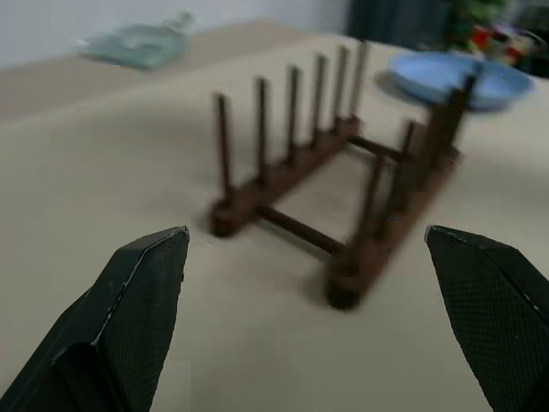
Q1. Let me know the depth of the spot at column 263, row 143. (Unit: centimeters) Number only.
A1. 24.3

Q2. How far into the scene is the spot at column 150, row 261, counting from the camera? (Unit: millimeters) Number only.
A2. 76

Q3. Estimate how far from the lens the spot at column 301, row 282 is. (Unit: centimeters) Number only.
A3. 21.2

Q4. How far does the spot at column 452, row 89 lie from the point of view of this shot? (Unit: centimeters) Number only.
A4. 25.5

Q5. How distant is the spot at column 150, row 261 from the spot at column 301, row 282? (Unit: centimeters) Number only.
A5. 14.7

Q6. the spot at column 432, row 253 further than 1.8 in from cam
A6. Yep.

